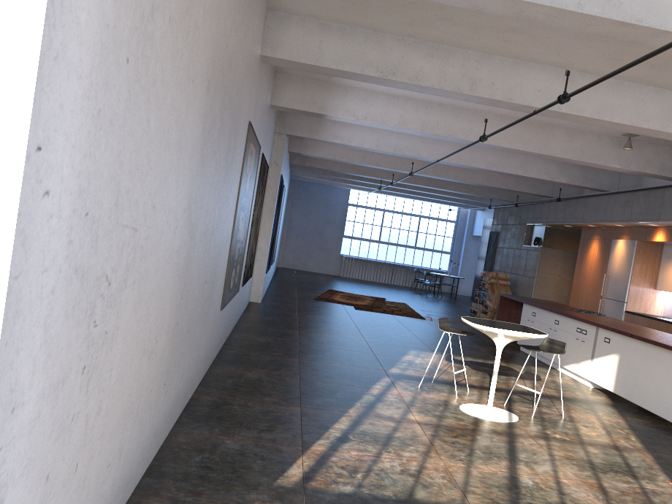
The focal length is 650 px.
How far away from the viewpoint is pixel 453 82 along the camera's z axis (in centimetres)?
748

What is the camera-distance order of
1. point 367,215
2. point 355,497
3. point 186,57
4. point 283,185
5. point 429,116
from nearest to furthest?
point 186,57 → point 355,497 → point 429,116 → point 283,185 → point 367,215

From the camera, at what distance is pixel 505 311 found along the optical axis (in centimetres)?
1330

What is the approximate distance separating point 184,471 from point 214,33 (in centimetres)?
272

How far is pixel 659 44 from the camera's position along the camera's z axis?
4964mm

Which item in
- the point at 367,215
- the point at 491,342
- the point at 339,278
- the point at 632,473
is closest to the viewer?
the point at 632,473

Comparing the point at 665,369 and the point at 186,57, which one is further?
the point at 665,369

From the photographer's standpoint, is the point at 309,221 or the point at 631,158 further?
the point at 309,221

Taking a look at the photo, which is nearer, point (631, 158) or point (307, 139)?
point (631, 158)

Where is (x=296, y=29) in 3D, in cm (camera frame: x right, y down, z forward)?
(-45, -249, 735)

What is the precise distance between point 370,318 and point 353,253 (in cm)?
1303

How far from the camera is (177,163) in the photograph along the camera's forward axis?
3525 mm

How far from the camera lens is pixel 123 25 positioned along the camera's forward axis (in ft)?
7.30

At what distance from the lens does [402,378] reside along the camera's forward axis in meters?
7.87

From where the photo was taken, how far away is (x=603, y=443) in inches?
243

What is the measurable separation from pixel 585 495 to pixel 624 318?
869 centimetres

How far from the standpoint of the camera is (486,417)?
6.53 m

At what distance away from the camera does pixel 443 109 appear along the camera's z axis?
10409 mm

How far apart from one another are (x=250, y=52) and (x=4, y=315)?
5039 millimetres

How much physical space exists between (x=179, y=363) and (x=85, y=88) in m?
3.07

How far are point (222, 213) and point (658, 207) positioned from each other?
328 inches

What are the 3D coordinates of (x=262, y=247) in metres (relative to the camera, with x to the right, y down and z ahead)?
(-1.49, -0.08, 13.28)

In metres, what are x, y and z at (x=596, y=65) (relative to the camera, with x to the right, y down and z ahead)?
(2.94, -2.11, 7.23)
